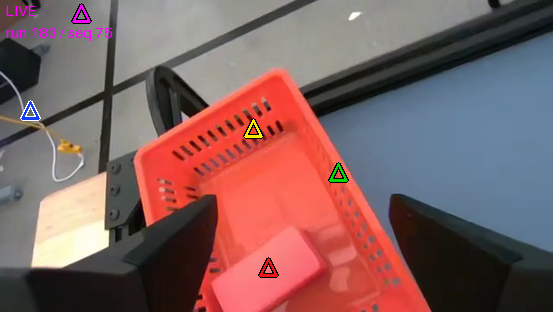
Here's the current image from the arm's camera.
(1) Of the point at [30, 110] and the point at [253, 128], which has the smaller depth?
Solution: the point at [253, 128]
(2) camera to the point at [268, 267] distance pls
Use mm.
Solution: 155 millimetres
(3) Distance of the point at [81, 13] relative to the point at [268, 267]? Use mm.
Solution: 2757 millimetres
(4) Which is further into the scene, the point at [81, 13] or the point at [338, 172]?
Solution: the point at [81, 13]
